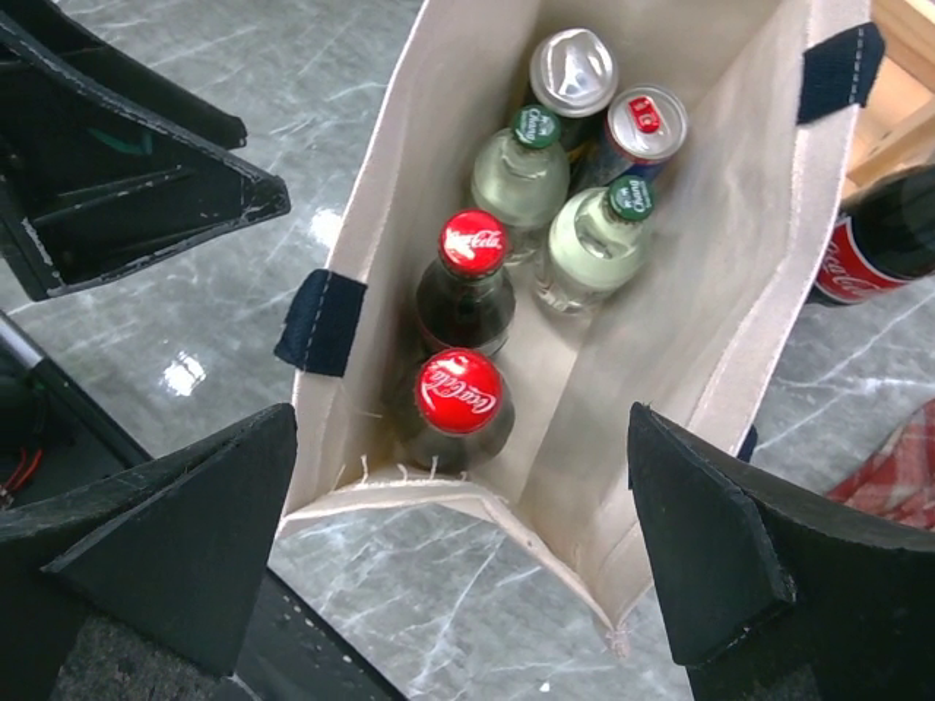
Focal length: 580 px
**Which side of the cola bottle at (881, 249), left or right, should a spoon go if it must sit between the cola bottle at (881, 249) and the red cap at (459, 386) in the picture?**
left

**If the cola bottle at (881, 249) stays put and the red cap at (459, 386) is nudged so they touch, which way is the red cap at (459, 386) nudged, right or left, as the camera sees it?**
right

